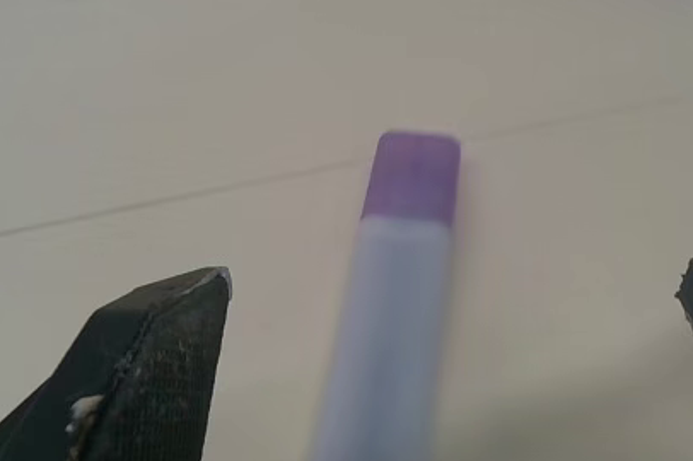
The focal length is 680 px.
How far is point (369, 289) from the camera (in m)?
0.19
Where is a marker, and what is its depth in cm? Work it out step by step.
Position in the image: (390, 330)
Edge pixels: (340, 322), (443, 339)
Size in the image = √((443 − 340)² + (339 − 322)²) = 104 px
Physical size ≈ 2.9 cm
Depth = focal length × physical size ÷ size in the image = 680 × 2.9 ÷ 104 = 19.0 cm
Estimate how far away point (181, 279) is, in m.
0.09
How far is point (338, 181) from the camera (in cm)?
23.1
